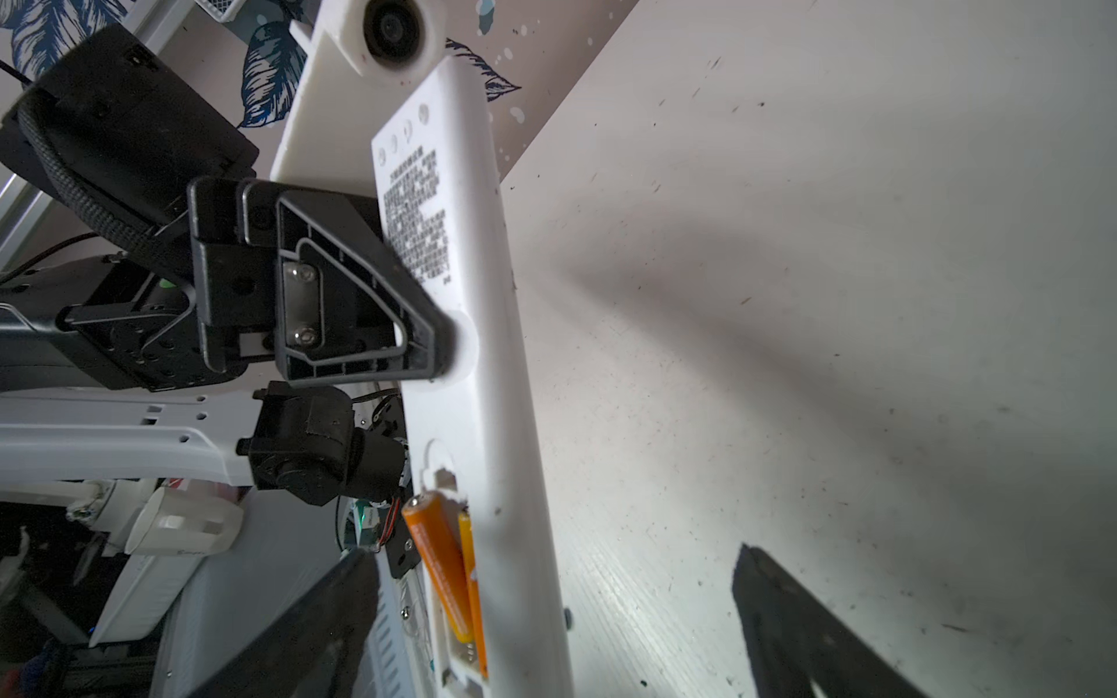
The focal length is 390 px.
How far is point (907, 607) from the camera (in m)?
0.179
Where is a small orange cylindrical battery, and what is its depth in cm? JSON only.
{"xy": [424, 517], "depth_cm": 11.3}
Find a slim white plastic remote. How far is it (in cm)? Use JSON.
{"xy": [471, 417], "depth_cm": 10.5}
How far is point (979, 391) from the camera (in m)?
0.194
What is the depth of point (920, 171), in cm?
25.3
